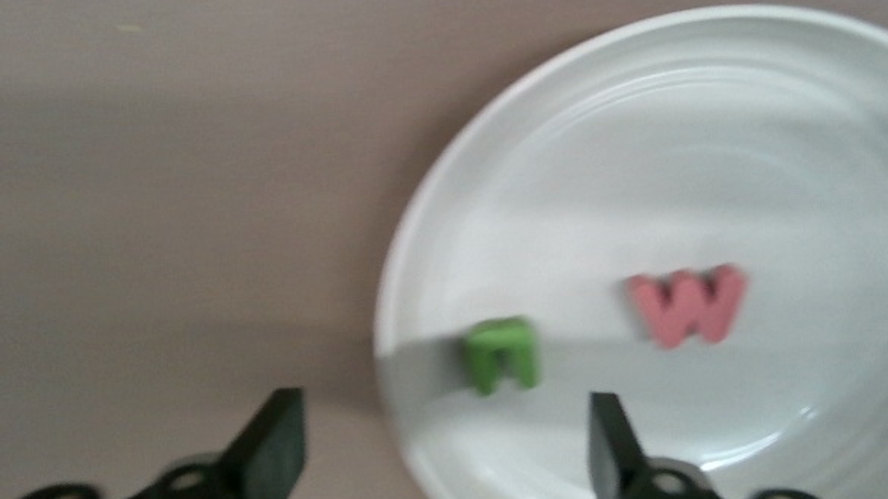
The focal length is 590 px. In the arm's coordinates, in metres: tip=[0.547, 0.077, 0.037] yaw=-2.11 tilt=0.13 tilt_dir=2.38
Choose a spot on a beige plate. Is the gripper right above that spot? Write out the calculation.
Beige plate: pixel (850, 108)
Where the gripper would land: (458, 358)
Gap right in the image ~ 0.115 m
Gap up in the image ~ 0.082 m
Image right, in the arm's axes = (cos(yaw), sin(yaw)) = (cos(-2.11), sin(-2.11)) = (-0.513, -0.858)
Image up, in the arm's axes = (-sin(yaw), cos(yaw)) = (0.858, -0.513)
Move = gap right * image right + gap up * image up = 0.115 * (-0.513, -0.858) + 0.082 * (0.858, -0.513) = (0.011, -0.141) m
Target = tip + move = (0.547, 0.077) + (0.011, -0.141) = (0.558, -0.064) m
Length of the move = sqrt(0.011**2 + (-0.141)**2) = 0.141 m
Lined up (within 0.02 m)? 0.141 >= 0.02, so no
